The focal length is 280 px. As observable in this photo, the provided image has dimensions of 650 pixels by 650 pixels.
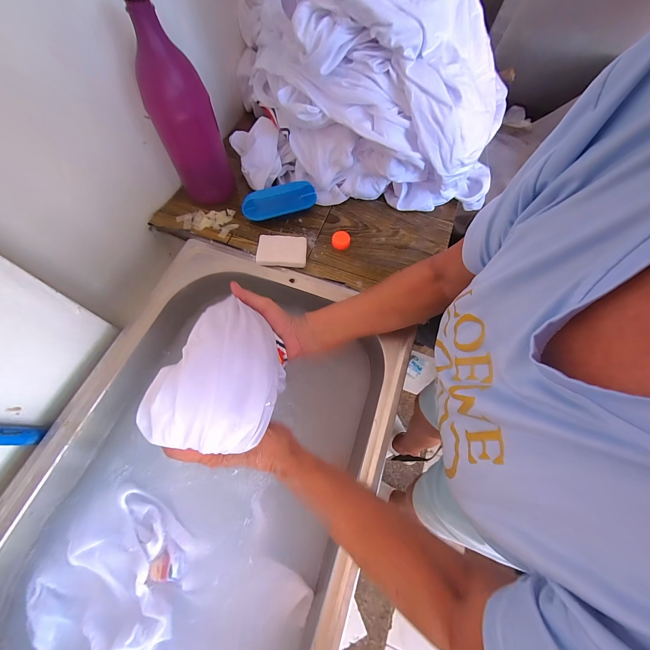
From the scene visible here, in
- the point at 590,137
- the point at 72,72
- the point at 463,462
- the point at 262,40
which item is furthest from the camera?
the point at 262,40

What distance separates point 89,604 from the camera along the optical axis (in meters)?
0.32

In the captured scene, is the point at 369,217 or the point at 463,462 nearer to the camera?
the point at 463,462

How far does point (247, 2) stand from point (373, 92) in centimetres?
35.6

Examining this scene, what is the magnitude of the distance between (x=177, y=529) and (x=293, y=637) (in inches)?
7.16

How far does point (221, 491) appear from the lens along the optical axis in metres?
0.36

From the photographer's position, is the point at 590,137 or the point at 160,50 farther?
the point at 160,50

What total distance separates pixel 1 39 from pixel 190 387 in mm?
502

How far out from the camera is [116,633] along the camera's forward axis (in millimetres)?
306

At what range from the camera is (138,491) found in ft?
1.19

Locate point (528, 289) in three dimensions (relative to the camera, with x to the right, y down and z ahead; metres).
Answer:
(0.131, -0.023, 0.179)

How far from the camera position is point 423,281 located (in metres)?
0.37

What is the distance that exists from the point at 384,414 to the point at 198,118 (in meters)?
0.49

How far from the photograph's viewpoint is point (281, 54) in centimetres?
41.2

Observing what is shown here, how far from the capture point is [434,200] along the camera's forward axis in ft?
1.71

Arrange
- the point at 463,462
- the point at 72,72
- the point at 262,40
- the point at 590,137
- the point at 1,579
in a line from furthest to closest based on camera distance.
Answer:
the point at 262,40 → the point at 72,72 → the point at 1,579 → the point at 463,462 → the point at 590,137

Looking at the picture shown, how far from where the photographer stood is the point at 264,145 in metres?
0.48

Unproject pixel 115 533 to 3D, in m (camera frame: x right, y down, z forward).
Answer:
(-0.261, 0.260, 0.346)

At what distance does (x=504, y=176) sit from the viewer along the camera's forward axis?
0.91 meters

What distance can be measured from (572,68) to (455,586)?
1310mm

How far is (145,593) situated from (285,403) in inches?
10.42

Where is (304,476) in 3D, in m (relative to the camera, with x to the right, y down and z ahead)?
(-0.021, 0.154, 0.283)

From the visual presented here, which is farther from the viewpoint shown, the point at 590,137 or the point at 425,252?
the point at 425,252
